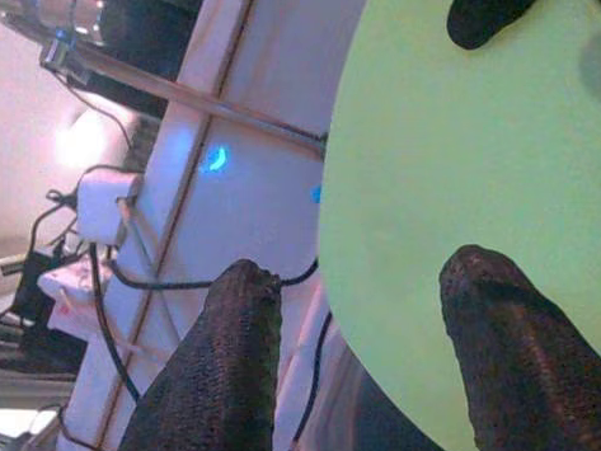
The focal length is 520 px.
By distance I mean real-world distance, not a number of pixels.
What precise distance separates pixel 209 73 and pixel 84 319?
278 mm

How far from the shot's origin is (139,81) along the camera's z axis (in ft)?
1.498

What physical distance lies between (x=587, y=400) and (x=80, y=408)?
542 mm

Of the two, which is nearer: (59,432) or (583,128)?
(583,128)

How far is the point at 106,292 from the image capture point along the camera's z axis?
0.516 metres

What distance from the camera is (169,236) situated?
520mm

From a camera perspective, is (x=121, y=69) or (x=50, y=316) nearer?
(x=121, y=69)

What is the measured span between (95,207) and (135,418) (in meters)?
0.448

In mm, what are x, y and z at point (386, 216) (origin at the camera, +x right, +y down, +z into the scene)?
(46, -4, 270)

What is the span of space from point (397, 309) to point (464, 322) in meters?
0.169

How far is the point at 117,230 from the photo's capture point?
0.486 meters

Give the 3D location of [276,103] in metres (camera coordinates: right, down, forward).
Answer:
(-0.024, -0.124, 0.530)

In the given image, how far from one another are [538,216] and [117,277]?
0.408m

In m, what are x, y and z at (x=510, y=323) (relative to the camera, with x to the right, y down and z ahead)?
(0.031, 0.015, 0.075)

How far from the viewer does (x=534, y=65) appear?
15.8 centimetres

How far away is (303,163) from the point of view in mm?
523

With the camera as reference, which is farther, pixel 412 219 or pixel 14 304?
pixel 14 304

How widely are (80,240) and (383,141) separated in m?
0.383

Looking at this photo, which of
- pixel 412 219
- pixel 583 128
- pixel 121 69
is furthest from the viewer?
pixel 121 69

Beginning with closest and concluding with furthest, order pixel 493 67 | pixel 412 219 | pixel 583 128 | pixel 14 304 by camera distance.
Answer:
pixel 583 128 → pixel 493 67 → pixel 412 219 → pixel 14 304

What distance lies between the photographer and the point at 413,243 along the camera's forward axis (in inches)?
9.91

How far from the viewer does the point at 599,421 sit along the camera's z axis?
0.191ft

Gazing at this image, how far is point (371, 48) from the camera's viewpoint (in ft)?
0.889
